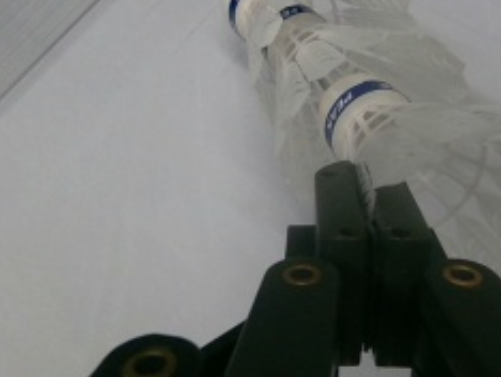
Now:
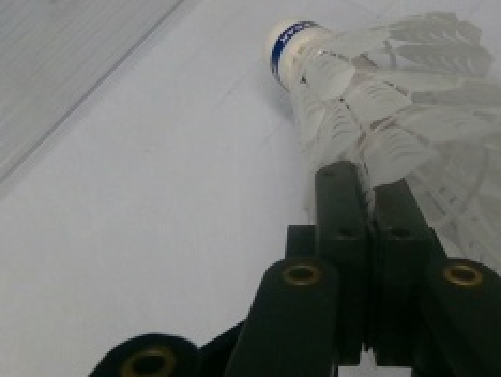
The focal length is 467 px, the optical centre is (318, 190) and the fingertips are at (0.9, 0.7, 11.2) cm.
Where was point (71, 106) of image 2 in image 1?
[45, 49]
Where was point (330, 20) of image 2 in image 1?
out of view
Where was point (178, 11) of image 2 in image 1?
out of view
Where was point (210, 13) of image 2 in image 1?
out of view
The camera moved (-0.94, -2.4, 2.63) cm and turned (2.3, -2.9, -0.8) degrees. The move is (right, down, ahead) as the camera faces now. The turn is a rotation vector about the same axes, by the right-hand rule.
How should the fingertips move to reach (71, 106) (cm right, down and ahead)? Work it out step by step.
Same point in image 1: (45, 49)
Lens distortion: small
With the camera's turn undone = (45, 49) rotated by (-2.3, 2.9, 0.8) degrees = (80, 69)
Parallax in y = 69 − 106 = -37 px
Pixels from centre = 69 − 190 = -121 px
Depth = (focal length × move down − pixels from centre × move ahead) / parallax = (467 × (-2.4) − (-121) × 2.63) / (-37) = (-1120.8 − (-318.23)) / (-37) = -802.57 / (-37) = 21.7 cm
Right of the camera = (x − centre x) × depth / focal length = (71 − 318) × 21.7 / 467 = -11.5 cm
Down from the camera = (y − centre y) × depth / focal length = (106 − 190) × 21.7 / 467 = -3.9 cm
Offset = (right, down, depth) − fingertips = (-11.5, -3.9, 21.7) − (0.9, 0.7, 11.2) = (-12.4, -4.6, 10.5) cm
Between the fingers? no
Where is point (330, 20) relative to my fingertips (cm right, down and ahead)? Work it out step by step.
Same point in image 1: out of view, so can't triangulate
Estimated depth ≈ 19.3 cm
Right of the camera = (x − centre x) × depth / focal length = (330 − 318) × 19.3 / 467 = 0.5 cm
Down from the camera = (y − centre y) × depth / focal length = (20 − 190) × 19.3 / 467 = -7.0 cm
Offset = (right, down, depth) − fingertips = (0.5, -7.0, 19.3) − (0.9, 0.7, 11.2) = (-0.4, -7.7, 8.1) cm
Between the fingers? no
